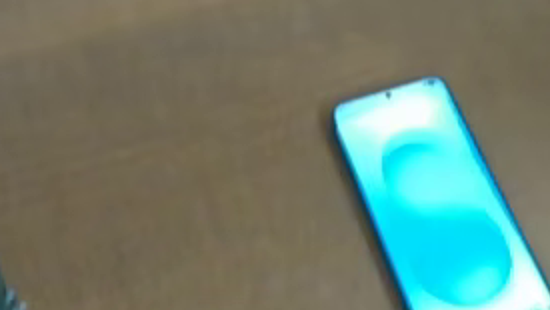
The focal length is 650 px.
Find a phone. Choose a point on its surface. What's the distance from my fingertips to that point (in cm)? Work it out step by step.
Where the fingertips would meet: pixel (320, 299), depth ≈ 9.5 cm
Phone: pixel (475, 289), depth ≈ 33.8 cm
Ahead = object depth - fingertip depth = 33.8 - 9.5 = 24.3 cm
Right of the fingertips ≈ 7.8 cm
Down from the fingertips ≈ 8.1 cm
Distance = √(ahead² + right² + down²) = √(24.3² + 7.8² + 8.1²) = 26.8 cm
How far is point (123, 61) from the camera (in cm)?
40.0
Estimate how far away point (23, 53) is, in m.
0.40
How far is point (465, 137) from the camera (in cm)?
38.4
